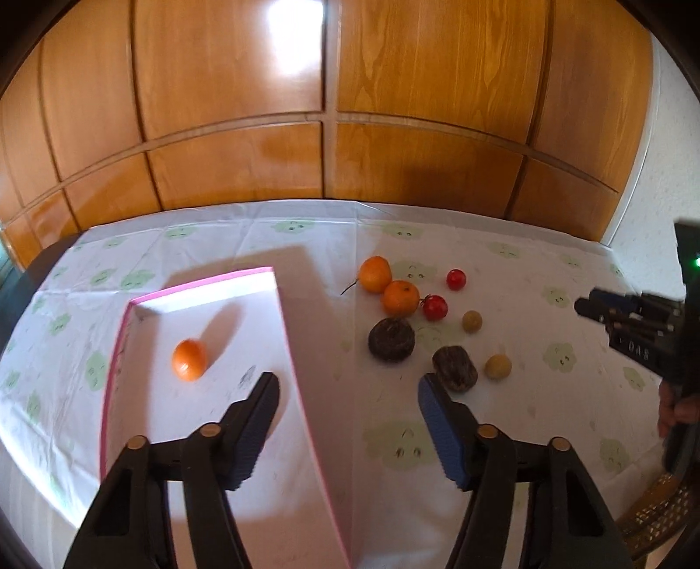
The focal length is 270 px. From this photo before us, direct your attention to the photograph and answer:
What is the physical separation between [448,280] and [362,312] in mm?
118

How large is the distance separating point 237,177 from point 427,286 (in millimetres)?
394

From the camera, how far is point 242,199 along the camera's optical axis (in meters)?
0.471

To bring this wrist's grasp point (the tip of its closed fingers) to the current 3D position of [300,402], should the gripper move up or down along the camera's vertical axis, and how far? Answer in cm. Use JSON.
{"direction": "down", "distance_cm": 3.4}

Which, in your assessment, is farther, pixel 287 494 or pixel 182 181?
pixel 182 181

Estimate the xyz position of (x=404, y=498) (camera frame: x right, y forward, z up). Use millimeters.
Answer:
(42, 158, -144)

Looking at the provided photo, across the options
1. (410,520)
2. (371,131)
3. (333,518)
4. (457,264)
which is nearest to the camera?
(333,518)

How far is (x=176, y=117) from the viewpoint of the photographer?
32.7 centimetres

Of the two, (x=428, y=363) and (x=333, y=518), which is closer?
(x=333, y=518)

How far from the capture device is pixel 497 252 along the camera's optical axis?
38.1 cm

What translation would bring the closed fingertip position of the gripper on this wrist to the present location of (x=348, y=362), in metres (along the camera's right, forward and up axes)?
(0.001, 0.112, -0.018)

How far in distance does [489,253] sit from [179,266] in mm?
464

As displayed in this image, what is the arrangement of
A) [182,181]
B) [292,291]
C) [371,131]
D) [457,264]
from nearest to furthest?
[292,291]
[457,264]
[371,131]
[182,181]

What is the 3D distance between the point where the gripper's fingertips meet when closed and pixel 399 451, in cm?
10.6

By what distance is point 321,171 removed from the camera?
440mm

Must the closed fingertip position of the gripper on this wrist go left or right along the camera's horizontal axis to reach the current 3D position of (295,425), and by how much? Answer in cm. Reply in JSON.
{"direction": "left", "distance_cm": 4.1}

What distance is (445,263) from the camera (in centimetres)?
35.1

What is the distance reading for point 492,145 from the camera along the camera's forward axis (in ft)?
1.239

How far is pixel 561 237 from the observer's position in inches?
17.82

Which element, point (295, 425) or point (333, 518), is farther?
point (295, 425)

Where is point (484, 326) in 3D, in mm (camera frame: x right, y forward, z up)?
(157, 280, -25)

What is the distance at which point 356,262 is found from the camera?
34.0 cm

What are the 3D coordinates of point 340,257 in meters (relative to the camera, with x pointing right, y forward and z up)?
(-0.010, 0.344, 0.061)

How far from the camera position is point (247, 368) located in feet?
0.738

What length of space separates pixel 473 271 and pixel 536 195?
310 millimetres

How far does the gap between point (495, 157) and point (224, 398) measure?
55.8 cm

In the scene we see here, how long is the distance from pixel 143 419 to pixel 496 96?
0.654 metres
